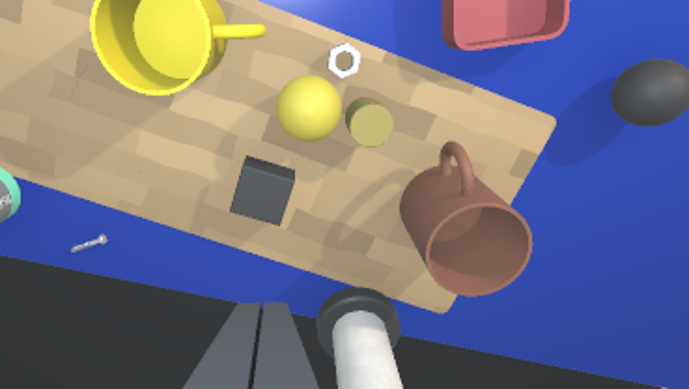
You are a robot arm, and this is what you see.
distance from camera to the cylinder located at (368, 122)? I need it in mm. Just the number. 379
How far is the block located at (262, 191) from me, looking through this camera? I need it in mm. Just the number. 396
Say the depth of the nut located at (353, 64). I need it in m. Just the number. 0.386
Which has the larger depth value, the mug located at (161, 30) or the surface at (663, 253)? surface at (663, 253)
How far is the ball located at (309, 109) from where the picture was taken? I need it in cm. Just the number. 35.3
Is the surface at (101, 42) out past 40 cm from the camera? no
